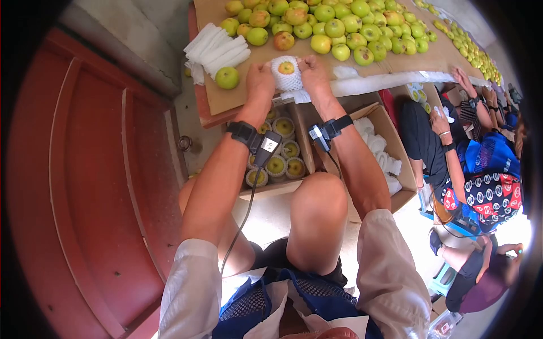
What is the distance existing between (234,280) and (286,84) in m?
0.485

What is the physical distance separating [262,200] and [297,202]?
511mm

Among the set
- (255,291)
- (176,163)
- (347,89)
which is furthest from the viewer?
(176,163)

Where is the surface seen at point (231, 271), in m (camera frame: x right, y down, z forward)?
(-0.096, 0.238, 0.377)

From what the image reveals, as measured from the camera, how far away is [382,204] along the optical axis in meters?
0.281

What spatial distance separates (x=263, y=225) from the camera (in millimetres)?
835

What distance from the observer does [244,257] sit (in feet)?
1.333

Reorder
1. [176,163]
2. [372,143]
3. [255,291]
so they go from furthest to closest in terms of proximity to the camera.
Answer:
[176,163] > [372,143] > [255,291]

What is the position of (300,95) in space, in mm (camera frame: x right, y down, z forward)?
(75, -195, 387)

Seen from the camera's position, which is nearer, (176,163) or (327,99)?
(327,99)

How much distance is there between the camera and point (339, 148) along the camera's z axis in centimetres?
32.6

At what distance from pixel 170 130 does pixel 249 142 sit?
699mm

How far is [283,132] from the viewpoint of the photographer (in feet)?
2.149

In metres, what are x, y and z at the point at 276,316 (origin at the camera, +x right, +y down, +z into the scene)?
(0.008, 0.169, 0.157)

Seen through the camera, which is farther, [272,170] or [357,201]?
[272,170]

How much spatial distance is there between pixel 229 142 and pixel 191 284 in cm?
22.6

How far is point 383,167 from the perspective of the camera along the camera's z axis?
1.939 ft

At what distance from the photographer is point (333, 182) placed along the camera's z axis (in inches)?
10.96

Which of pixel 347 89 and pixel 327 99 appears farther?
pixel 347 89

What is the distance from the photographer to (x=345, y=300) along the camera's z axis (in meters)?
0.222

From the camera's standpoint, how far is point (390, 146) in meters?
0.602

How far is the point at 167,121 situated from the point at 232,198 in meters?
0.751

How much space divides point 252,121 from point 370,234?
282mm
